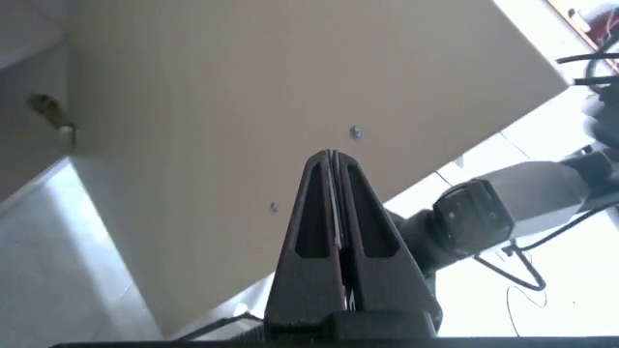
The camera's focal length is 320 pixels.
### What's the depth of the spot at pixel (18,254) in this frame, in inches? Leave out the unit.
23.9

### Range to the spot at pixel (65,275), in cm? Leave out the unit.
63.4

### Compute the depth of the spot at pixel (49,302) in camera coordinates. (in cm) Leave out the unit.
60.1

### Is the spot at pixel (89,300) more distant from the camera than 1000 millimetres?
No.

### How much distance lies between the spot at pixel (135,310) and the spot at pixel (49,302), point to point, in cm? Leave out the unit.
15.5

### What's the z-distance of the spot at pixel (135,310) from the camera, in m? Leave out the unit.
0.681

